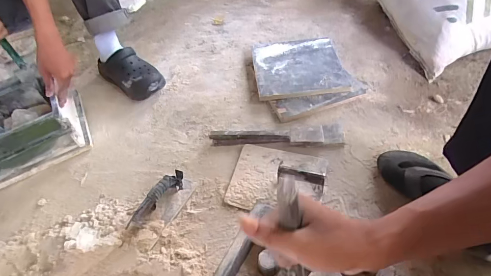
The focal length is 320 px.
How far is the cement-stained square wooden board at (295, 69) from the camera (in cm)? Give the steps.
Edges: (256, 82), (347, 72)
Actual size: about 26.8 cm
Size in the image = sqrt((347 - 256)^2 + (82 - 72)^2) = 92 px
Depth = focal length * actual size / size in the image = 320 * 26.8 / 92 = 93.2 cm
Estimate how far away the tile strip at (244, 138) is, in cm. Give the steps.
Edges: (209, 138), (289, 135)
Actual size: about 19.8 cm
Size in the image = sqrt((289 - 209)^2 + (138 - 135)^2) = 80 px
Depth = focal length * actual size / size in the image = 320 * 19.8 / 80 = 79.2 cm
